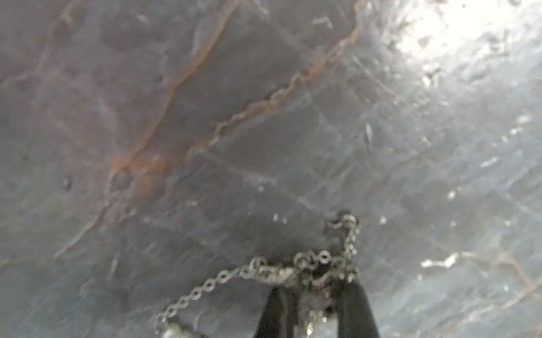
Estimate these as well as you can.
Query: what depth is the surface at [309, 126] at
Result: Somewhere near 0.08m.
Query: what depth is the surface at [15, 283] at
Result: Somewhere near 0.10m.
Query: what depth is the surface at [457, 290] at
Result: Somewhere near 0.10m.
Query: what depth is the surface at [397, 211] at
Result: Somewhere near 0.09m.
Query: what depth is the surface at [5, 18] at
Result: Somewhere near 0.07m.
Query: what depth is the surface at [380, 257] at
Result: Somewhere near 0.10m.
